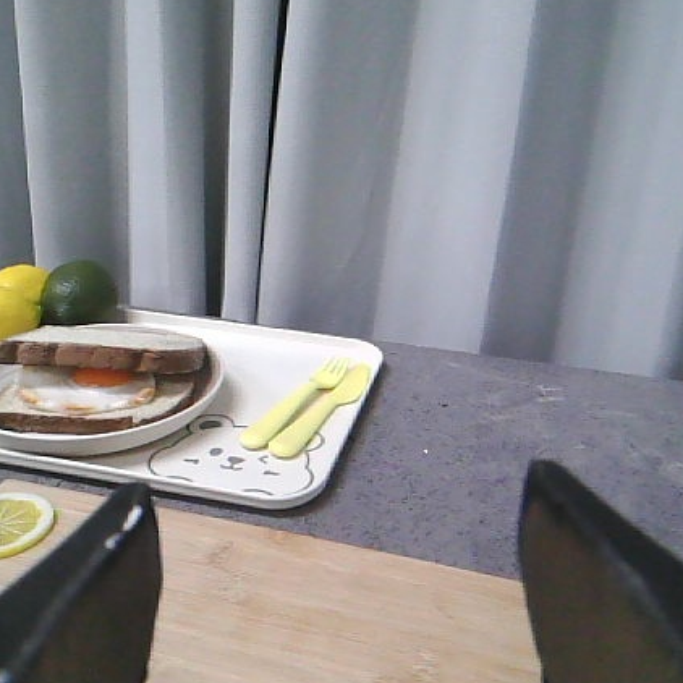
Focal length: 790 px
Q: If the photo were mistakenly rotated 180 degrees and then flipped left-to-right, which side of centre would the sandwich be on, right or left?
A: left
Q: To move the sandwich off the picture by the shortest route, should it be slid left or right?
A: left
